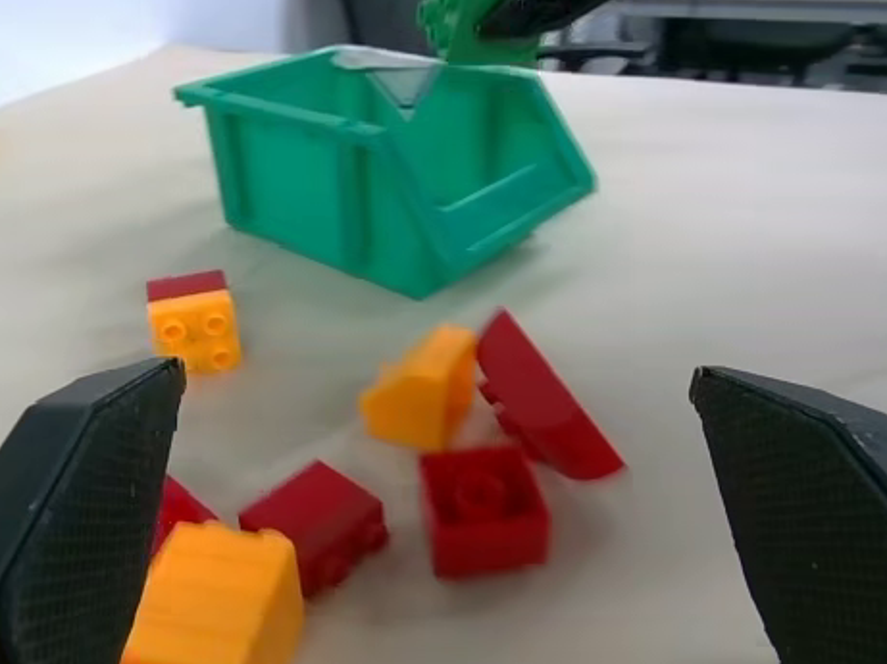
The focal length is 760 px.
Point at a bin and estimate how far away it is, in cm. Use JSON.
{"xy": [393, 166], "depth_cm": 32.2}
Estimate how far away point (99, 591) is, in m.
0.072
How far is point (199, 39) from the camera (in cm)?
84.5
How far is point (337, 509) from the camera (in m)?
0.207
